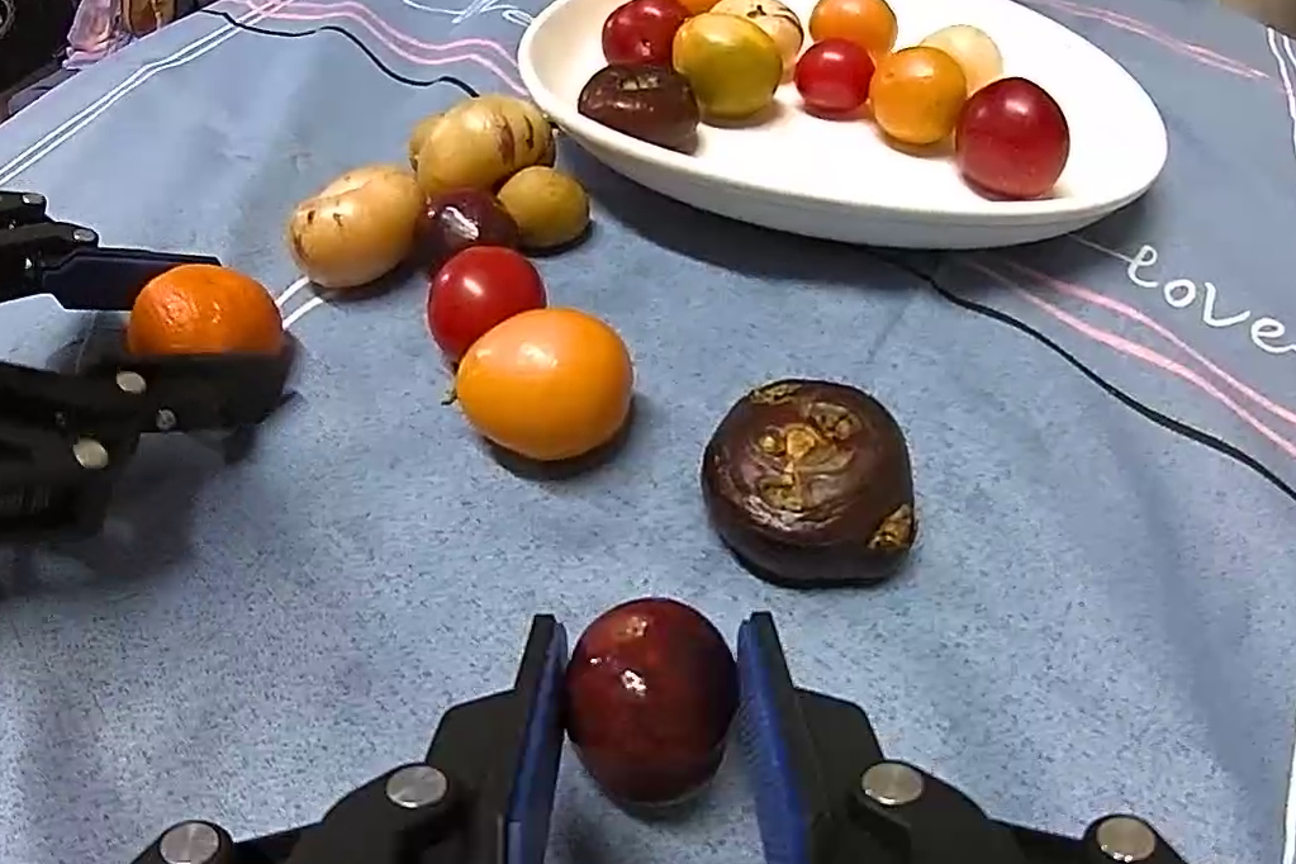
If depth is the z coordinate along the optical axis, pointing away from the lens, is the depth of the dark red plum near column 651, row 702 higher than that of the orange fruit near column 544, row 385?
no

Sweeping upward from the bottom border of the picture, would the dark red plum near column 651, row 702 be reached before the orange fruit near column 544, row 385?
yes

Filling the blank in 'the tomato near column 484, row 298 is to the ___ of the wrinkled dark fruit near column 806, row 480', which word makes it false, left or right?
right

Asked which side of the orange fruit near column 544, row 385 the wrinkled dark fruit near column 806, row 480 is on, which answer would be the truth, left or right?
right

